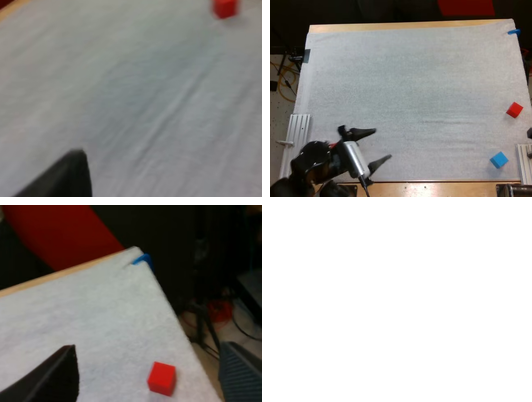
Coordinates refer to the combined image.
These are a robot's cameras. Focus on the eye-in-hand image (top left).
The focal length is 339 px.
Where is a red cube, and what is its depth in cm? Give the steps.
Location: (224, 4)
Edges: (212, 3), (238, 3)
Apparent size = 238 - 212 = 26 px
Real size ≈ 4.5 cm
Distance = focal length × real size / apparent size = 339 × 4.5 / 26 = 58.7 cm
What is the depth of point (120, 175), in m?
0.393
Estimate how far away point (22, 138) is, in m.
0.440
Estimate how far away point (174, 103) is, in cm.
46.0
